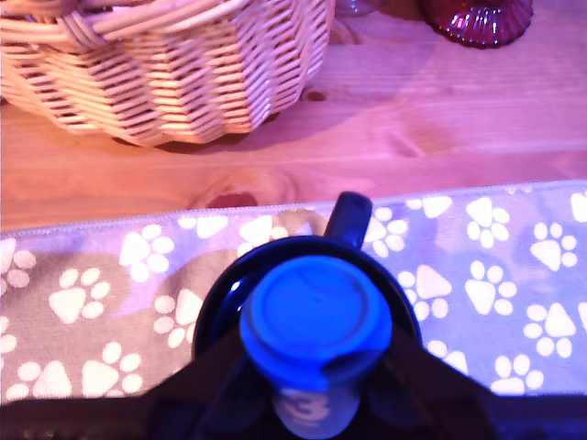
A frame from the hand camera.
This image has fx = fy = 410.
The navy coffee cup at column 352, row 220 or the blue coffee capsule at column 315, row 317, which one's closer?
The blue coffee capsule

The surface at column 362, row 257 or the surface at column 510, row 35, which one's closer?
The surface at column 362, row 257

The surface at column 287, row 393 or the surface at column 179, row 159, which one's closer?
The surface at column 287, row 393

The surface at column 464, row 385 or the surface at column 386, row 210, which one's closer?
The surface at column 464, row 385

